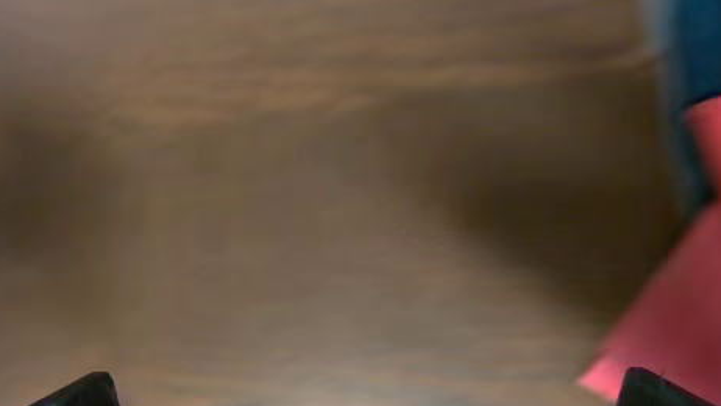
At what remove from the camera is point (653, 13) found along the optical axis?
11.55 inches

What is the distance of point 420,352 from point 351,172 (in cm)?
11.3

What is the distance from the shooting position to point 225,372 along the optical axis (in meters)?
0.287

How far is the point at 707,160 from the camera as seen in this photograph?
257 mm

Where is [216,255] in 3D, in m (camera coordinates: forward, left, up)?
(0.311, 0.089, -0.032)

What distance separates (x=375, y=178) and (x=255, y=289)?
0.319ft

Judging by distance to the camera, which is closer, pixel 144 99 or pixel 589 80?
pixel 589 80

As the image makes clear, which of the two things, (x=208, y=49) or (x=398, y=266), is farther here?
(x=208, y=49)

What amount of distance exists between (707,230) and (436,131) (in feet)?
0.490

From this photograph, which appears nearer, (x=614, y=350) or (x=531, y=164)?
(x=614, y=350)

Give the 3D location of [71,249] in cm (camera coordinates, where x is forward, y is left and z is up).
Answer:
(33.4, 19.2, -3.1)

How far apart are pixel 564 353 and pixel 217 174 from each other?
23.1cm

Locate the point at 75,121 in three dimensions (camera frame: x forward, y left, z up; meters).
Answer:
(0.368, 0.205, 0.059)

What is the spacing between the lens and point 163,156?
34.1 cm

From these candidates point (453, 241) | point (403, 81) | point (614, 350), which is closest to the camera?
point (614, 350)

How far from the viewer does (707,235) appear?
241mm

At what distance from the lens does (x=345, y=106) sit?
0.325 m

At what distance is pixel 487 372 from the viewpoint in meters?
0.259

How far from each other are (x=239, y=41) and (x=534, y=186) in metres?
0.222

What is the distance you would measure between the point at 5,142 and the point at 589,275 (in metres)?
0.407

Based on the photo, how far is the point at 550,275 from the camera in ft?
0.878

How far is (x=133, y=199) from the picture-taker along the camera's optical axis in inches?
13.24

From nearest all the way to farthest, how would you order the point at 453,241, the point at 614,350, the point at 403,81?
the point at 614,350, the point at 453,241, the point at 403,81
